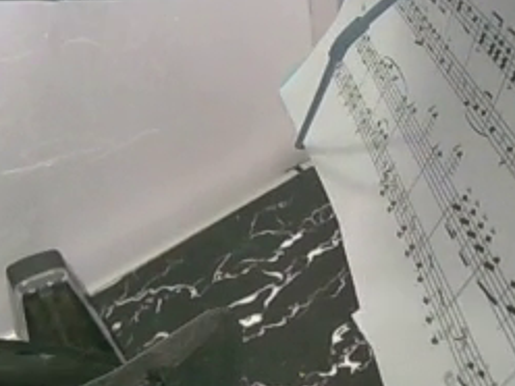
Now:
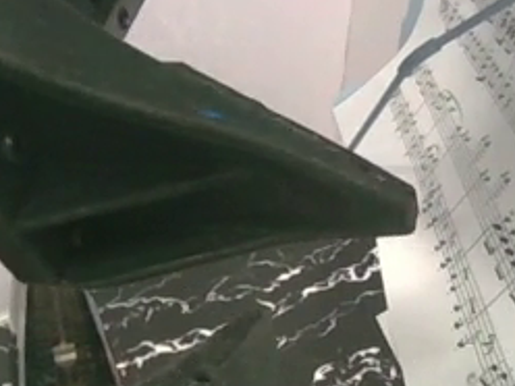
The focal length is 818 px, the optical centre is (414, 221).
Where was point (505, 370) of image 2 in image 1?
[482, 367]
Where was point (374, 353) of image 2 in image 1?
hidden
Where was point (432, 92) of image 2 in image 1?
[374, 60]
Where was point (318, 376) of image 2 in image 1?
[336, 338]
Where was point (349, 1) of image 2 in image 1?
out of view
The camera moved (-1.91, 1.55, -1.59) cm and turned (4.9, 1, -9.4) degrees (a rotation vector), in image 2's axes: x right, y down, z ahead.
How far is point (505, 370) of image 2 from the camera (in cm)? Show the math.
Same point in image 1: (482, 367)
Lens distortion: small
With the camera's turn undone = (482, 367) rotated by (-4.9, -1, 9.4) degrees = (438, 448)
Disparity in y = 448 - 370 = 78 px
Pixels from centre = 448 - 221 = 227 px
Depth = (focal length * move down - pixels from centre * move ahead) / disparity = (818 * 1.55 - 227 * (-1.59)) / 78 = (1267.9 - (-360.93)) / 78 = 1628.83 / 78 = 20.9 cm
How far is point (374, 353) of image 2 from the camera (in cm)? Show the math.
Same point in image 1: hidden, so can't triangulate
Depth by eye: about 83.1 cm
